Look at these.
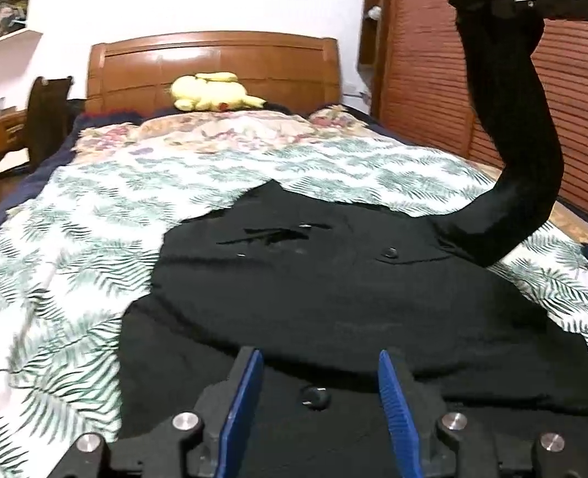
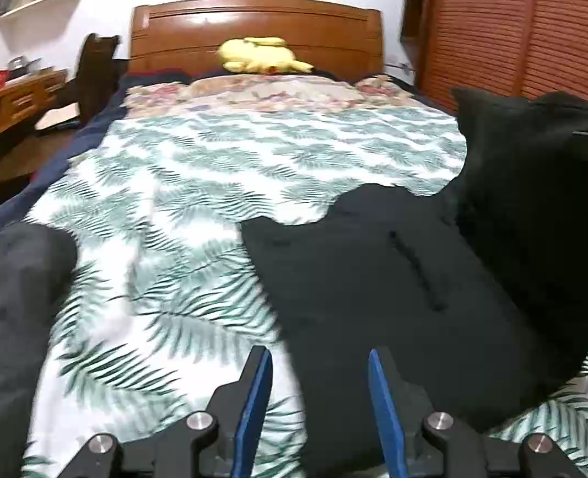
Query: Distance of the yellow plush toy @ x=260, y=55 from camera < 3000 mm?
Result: yes
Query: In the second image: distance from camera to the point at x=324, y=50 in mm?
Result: 1734 mm
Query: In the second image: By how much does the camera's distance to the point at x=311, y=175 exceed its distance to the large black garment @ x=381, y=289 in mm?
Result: 293 mm
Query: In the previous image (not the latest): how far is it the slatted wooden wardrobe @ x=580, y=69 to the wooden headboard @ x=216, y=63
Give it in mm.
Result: 1675 mm
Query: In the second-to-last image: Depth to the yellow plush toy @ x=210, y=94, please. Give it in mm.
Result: 1527 mm
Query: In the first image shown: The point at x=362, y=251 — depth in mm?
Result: 475 mm
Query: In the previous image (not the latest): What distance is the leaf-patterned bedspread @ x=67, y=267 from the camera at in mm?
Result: 409 mm
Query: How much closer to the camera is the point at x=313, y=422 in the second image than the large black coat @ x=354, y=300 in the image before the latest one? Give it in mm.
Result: 198 mm
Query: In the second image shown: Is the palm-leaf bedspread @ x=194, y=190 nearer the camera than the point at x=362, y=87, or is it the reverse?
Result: the palm-leaf bedspread @ x=194, y=190
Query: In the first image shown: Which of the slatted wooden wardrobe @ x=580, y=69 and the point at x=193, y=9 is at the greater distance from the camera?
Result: the point at x=193, y=9
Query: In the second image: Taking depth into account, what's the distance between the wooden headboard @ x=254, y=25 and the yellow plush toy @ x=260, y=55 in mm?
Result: 288 mm
